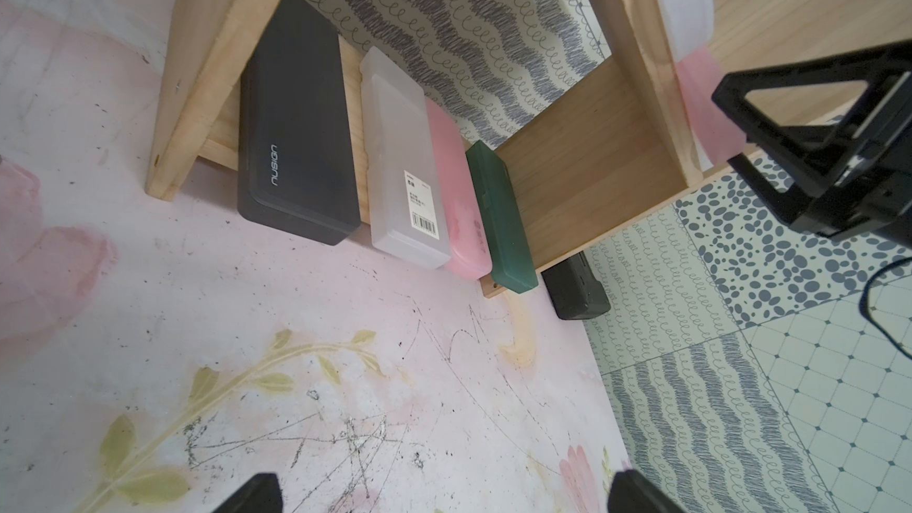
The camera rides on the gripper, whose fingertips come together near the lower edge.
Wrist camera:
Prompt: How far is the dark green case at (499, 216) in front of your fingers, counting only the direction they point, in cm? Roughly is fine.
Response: roughly 36 cm

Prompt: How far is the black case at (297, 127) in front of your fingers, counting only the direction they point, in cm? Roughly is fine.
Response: roughly 18 cm

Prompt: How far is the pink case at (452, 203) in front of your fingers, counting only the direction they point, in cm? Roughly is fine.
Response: roughly 30 cm

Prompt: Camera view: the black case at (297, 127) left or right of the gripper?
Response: left

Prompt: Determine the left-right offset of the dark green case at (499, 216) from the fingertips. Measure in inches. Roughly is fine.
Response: 3 in to the right

